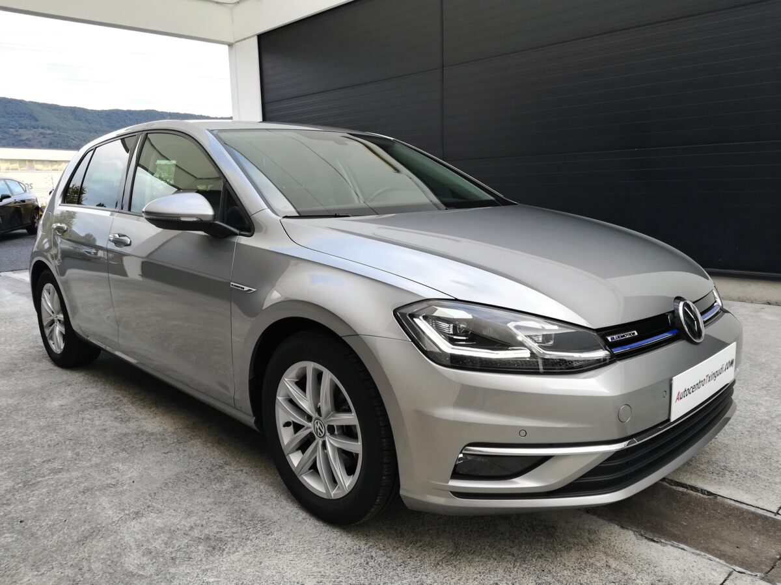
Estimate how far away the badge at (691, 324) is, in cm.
186.6
